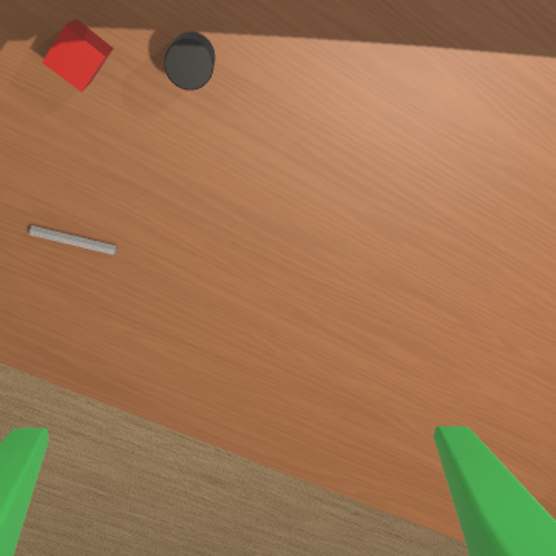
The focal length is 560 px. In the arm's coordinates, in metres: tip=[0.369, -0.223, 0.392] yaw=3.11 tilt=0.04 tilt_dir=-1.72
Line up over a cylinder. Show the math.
Cylinder: at (190, 61)
Going straight down, the gripper lands at: (239, 97)
Error right in the picture ≈ -0.030 m
Error up in the picture ≈ 0.029 m
Picture right, in the arm's axes = (cos(yaw), sin(yaw)) = (cos(3.11), sin(3.11)) = (-1.000, 0.032)
Picture up, in the arm's axes = (-sin(yaw), cos(yaw)) = (-0.032, -1.000)
Move = error right × picture right + error up × picture up = -0.030 × (-1.000, 0.032) + 0.029 × (-0.032, -1.000) = (0.029, -0.030) m
New position = tip + move = (0.369, -0.223) + (0.029, -0.030) = (0.398, -0.253) m
Distance to move = √(0.029² + (-0.030)²) = 0.042 m
Lined up before the move (within 0.02 m)? 0.042 ≥ 0.02, so no
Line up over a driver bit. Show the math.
Driver bit: at (73, 240)
Going straight down, the gripper lands at: (239, 97)
Error right in the picture ≈ -0.128 m
Error up in the picture ≈ -0.105 m
Picture right, in the arm's axes = (cos(yaw), sin(yaw)) = (cos(3.11), sin(3.11)) = (-1.000, 0.032)
Picture up, in the arm's axes = (-sin(yaw), cos(yaw)) = (-0.032, -1.000)
Move = error right × picture right + error up × picture up = -0.128 × (-1.000, 0.032) + (-0.105) × (-0.032, -1.000) = (0.131, 0.101) m
New position = tip + move = (0.369, -0.223) + (0.131, 0.101) = (0.500, -0.122) m
Distance to move = √(0.131² + 0.101²) = 0.165 m
Lined up before the move (within 0.02 m)? 0.165 ≥ 0.02, so no
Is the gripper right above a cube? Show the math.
Cube: at (77, 54)
Going straight down, the gripper lands at: (239, 97)
Error right in the picture ≈ -0.099 m
Error up in the picture ≈ 0.033 m
Picture right, in the arm's axes = (cos(yaw), sin(yaw)) = (cos(3.11), sin(3.11)) = (-1.000, 0.032)
Picture up, in the arm's axes = (-sin(yaw), cos(yaw)) = (-0.032, -1.000)
Move = error right × picture right + error up × picture up = -0.099 × (-1.000, 0.032) + 0.033 × (-0.032, -1.000) = (0.098, -0.036) m
New position = tip + move = (0.369, -0.223) + (0.098, -0.036) = (0.467, -0.259) m
Distance to move = √(0.098² + (-0.036)²) = 0.104 m
Lined up (within 0.02 m)? 0.104 ≥ 0.02, so no
